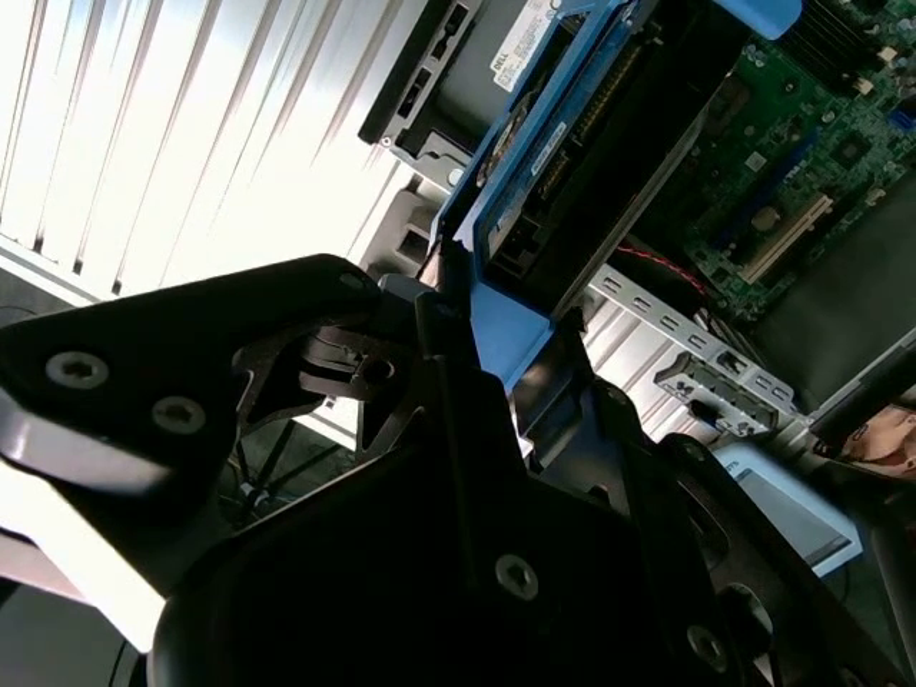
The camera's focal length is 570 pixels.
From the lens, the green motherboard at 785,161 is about 434 mm away.
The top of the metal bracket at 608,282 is 175 mm above the tabletop.
